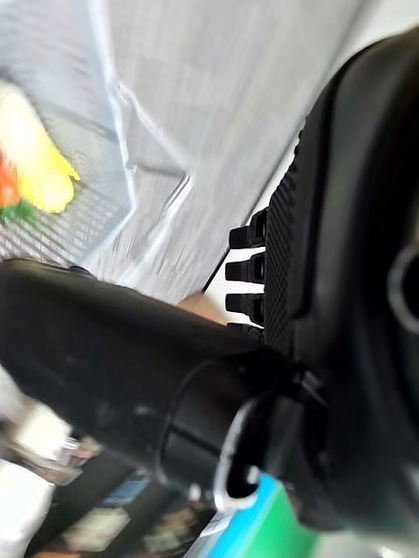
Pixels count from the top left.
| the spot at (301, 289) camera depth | 6.4cm |
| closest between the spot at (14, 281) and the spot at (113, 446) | the spot at (113, 446) |
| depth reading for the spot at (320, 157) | 6.0cm |
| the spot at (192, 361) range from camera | 6.1cm |
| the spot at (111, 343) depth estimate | 7.2cm |
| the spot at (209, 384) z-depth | 5.7cm |
